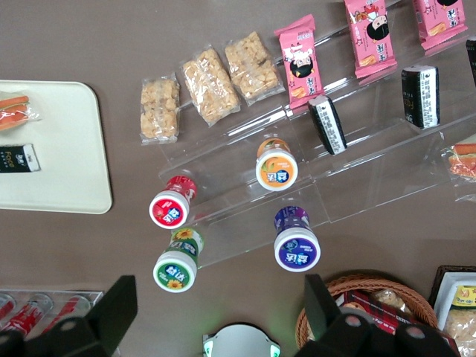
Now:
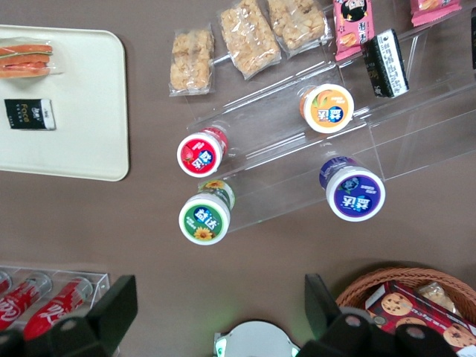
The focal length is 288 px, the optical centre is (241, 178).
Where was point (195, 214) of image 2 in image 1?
[166, 270]
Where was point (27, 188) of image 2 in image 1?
[20, 221]
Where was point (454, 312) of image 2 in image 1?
[404, 311]
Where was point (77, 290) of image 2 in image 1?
[76, 308]
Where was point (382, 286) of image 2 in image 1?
[342, 295]
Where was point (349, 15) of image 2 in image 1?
[297, 72]
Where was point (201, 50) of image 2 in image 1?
[168, 101]
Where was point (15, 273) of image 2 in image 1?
[17, 295]
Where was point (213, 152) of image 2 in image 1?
[180, 208]
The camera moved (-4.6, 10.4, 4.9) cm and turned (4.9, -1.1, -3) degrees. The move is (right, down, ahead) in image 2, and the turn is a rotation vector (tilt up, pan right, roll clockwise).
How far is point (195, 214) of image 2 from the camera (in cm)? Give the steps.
In image 1: (166, 270)
Lens distortion: small
With the camera's turn undone = (166, 270) rotated by (-4.9, 1.1, 3) degrees = (164, 293)
Disparity in y = 293 - 214 = 79 px
Pixels from centre = 293 - 178 = 115 px
Depth = (focal length * move down - pixels from centre * move ahead) / disparity = (288 * 10.4 - 115 * 4.9) / 79 = (2995.2 - 563.5) / 79 = 2431.7 / 79 = 30.8 cm
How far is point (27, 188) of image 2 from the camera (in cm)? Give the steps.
In image 1: (20, 221)
Lens distortion: small
With the camera's turn undone = (20, 221) rotated by (-4.9, 1.1, 3) degrees = (23, 234)
Disparity in y = 234 - 188 = 46 px
Pixels from centre = 234 - 178 = 56 px
Depth = (focal length * move down - pixels from centre * move ahead) / disparity = (288 * 10.4 - 56 * 4.9) / 46 = (2995.2 - 274.4) / 46 = 2720.8 / 46 = 59.1 cm
